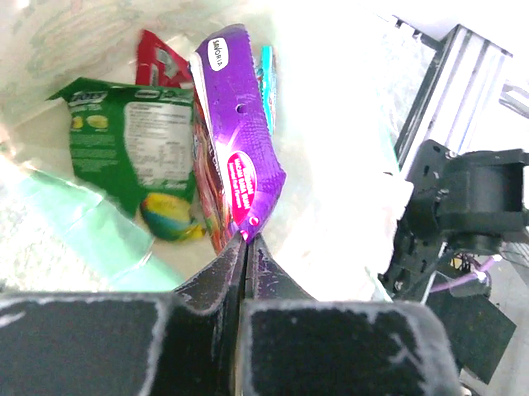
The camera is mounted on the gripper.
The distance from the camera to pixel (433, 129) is 42.4 cm.
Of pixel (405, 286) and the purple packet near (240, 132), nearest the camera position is the purple packet near (240, 132).
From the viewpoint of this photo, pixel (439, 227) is 30.4 cm away.
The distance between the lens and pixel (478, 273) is 39.4 cm.
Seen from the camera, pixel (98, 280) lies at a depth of 32.7 cm.
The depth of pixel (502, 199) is 25.3 cm.
